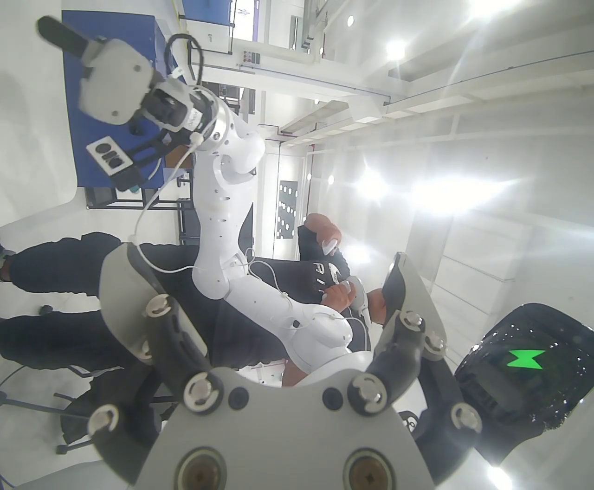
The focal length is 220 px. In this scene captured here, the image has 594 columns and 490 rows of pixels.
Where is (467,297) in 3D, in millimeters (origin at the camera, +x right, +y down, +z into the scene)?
(3574, 1057, 4288)

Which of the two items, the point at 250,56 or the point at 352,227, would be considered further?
the point at 352,227

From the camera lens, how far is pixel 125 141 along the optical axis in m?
0.529

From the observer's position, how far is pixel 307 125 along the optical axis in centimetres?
707.0

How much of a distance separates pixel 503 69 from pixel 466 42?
804mm

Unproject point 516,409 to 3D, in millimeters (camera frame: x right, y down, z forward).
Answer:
(320, 230, 274)

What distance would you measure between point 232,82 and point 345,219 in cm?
456.7

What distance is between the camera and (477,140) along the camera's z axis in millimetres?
4111

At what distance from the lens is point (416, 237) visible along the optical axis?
5.095 metres

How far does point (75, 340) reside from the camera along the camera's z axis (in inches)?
24.88

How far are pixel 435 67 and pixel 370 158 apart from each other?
7.391 feet

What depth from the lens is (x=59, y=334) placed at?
2.087 ft

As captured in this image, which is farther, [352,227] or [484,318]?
[352,227]

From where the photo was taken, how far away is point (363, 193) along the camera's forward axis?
601.3cm

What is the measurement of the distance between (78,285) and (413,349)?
1007 mm

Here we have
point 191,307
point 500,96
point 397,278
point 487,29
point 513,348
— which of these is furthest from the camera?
point 500,96

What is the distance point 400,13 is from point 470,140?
9.085 ft

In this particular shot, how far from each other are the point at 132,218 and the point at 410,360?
2.886m

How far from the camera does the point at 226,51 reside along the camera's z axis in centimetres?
475.3

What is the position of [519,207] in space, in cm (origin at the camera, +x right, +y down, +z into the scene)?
(403.0, -64.7, 360.6)

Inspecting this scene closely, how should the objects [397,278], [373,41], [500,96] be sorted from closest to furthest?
[397,278] < [500,96] < [373,41]

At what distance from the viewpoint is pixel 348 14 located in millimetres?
4627

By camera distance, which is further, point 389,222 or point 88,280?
point 389,222
